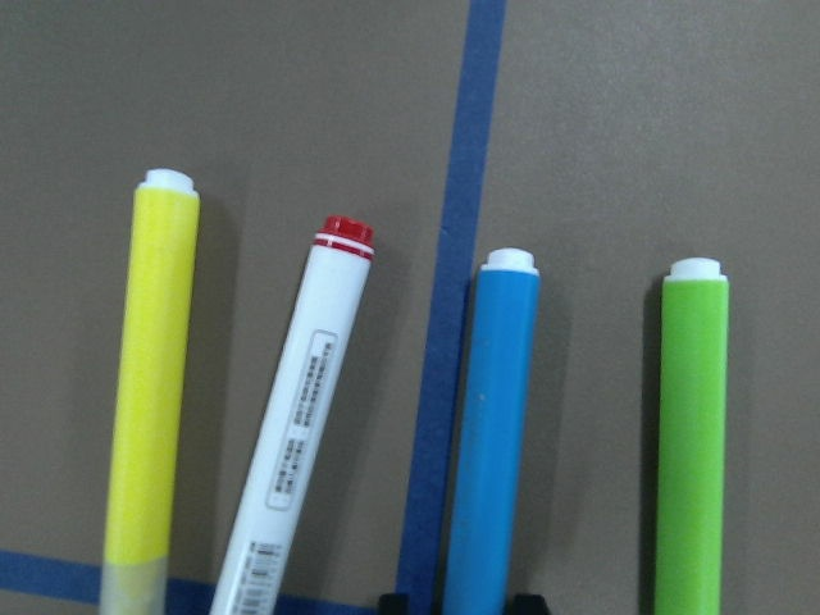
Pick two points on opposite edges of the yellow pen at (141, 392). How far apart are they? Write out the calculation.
Physical size: about 1.6 cm
Opposite edges: (116, 390), (182, 396)
Size in pixels = sqrt((182 - 116)^2 + (396 - 390)^2) = 66 px
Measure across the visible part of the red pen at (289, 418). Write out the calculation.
Physical size: about 1.5 cm
Opposite edges: (264, 411), (324, 428)
Size in pixels = sqrt((324 - 264)^2 + (428 - 411)^2) = 62 px
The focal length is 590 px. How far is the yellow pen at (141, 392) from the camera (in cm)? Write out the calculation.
Depth = focal length * physical size / size in pixels = 590 * 1.6 / 66 = 14.3 cm
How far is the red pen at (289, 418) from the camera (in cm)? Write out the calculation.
Depth = focal length * physical size / size in pixels = 590 * 1.5 / 62 = 14.3 cm
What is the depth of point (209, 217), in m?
0.161
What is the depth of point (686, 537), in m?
0.145
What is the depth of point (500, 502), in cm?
14.4
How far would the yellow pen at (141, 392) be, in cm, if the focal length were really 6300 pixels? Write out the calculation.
Depth = focal length * physical size / size in pixels = 6300 * 1.6 / 66 = 152.7 cm
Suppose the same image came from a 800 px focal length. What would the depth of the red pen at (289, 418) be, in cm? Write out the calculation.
Depth = focal length * physical size / size in pixels = 800 * 1.5 / 62 = 19.4 cm
